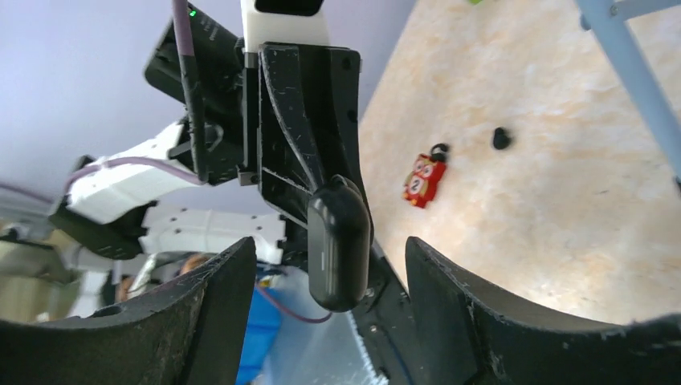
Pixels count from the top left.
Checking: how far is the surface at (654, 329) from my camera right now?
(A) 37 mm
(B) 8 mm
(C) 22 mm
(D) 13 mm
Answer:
(A)
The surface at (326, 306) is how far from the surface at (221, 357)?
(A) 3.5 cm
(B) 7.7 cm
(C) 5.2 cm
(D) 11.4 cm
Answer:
(B)
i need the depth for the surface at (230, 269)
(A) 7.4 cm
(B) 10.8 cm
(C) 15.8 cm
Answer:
(B)
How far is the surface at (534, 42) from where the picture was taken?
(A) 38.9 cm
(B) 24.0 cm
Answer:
(A)
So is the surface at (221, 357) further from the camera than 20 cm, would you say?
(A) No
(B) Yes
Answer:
(A)
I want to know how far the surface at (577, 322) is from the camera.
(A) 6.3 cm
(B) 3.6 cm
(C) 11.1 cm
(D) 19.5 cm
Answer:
(A)
